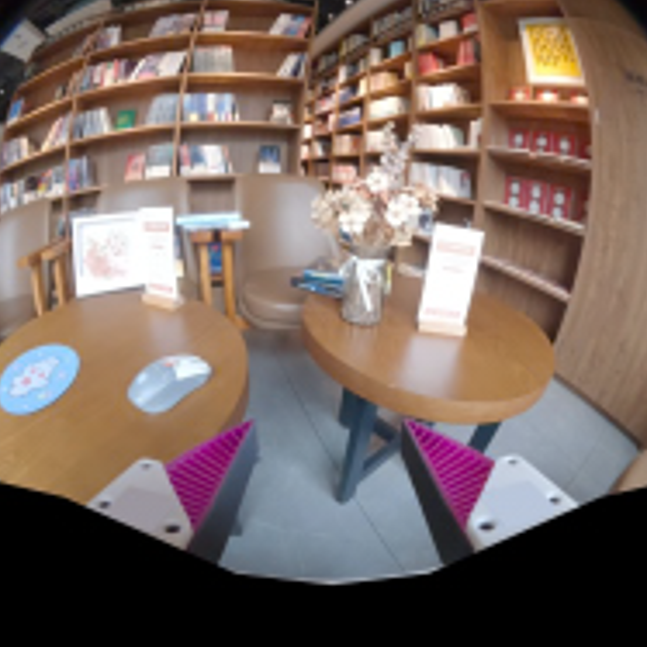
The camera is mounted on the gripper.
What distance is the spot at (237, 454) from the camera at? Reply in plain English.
Seen from the camera, the spot at (237, 454) lies at a depth of 120 mm.

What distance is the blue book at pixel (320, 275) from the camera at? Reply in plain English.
Seen from the camera, the blue book at pixel (320, 275) lies at a depth of 738 mm.

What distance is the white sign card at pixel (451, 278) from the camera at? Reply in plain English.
Seen from the camera, the white sign card at pixel (451, 278) lies at a depth of 555 mm.

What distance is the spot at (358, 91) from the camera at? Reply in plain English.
Seen from the camera, the spot at (358, 91) lies at a depth of 2787 mm.

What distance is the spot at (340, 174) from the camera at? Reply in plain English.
Seen from the camera, the spot at (340, 174) lies at a depth of 3391 mm.

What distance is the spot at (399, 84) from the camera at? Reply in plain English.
Seen from the camera, the spot at (399, 84) lies at a depth of 2089 mm.

